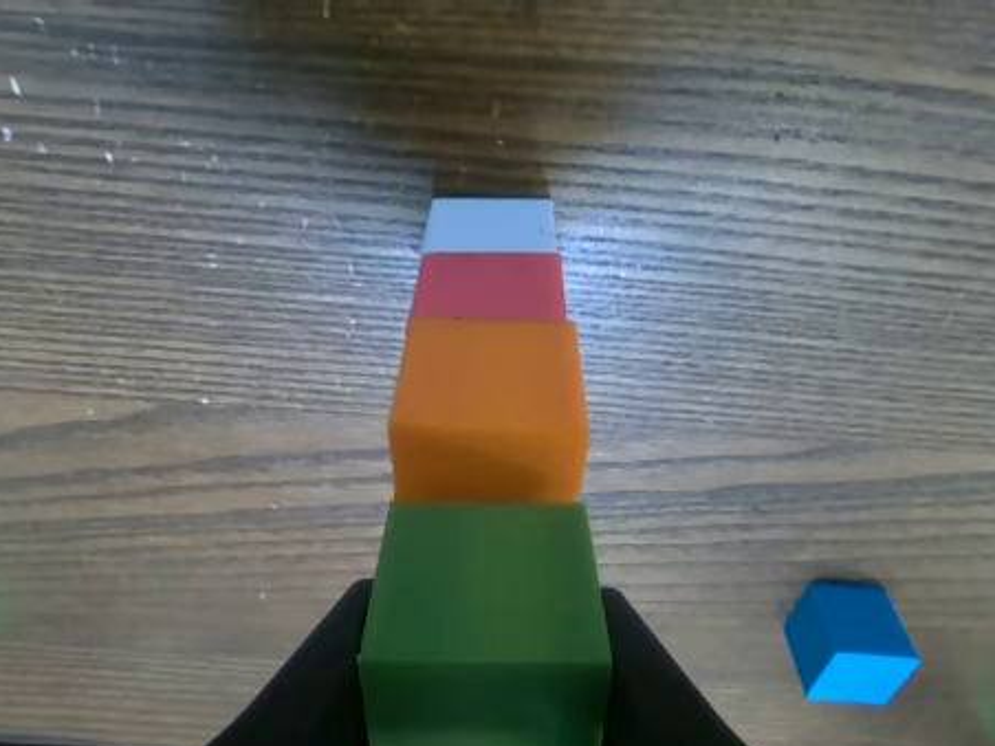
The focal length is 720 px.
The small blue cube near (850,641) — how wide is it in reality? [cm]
3.4 cm
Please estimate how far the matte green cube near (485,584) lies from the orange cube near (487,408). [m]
0.025 m
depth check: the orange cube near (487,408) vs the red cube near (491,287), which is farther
The red cube
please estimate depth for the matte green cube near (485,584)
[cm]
8.3 cm
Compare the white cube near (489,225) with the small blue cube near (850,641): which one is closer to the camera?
The white cube
